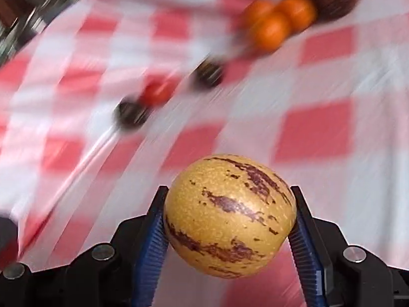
the yellow striped fruit at 229,215 measured width ... 4.2 centimeters
depth to the yellow striped fruit at 229,215 ... 8.9 centimeters
